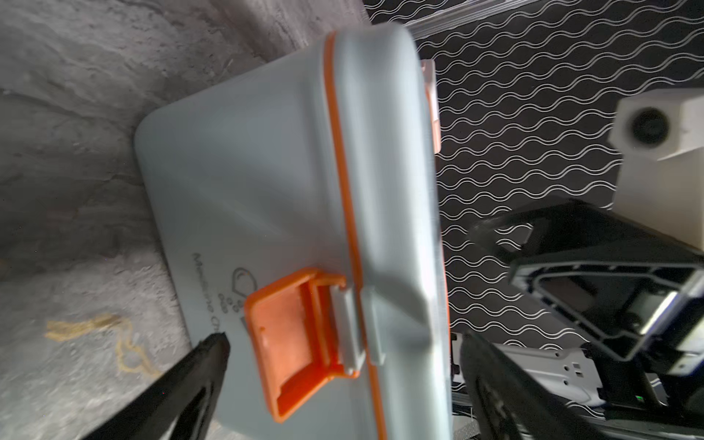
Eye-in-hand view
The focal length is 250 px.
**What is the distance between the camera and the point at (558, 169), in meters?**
Roughly 0.613 m.

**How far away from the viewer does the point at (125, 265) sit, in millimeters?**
About 132 mm.

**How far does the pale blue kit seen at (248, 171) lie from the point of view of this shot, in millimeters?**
Depth: 107 mm.

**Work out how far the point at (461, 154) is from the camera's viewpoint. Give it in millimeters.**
710 mm.

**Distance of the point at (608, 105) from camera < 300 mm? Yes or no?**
No

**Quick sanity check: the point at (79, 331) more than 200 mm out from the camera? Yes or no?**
No

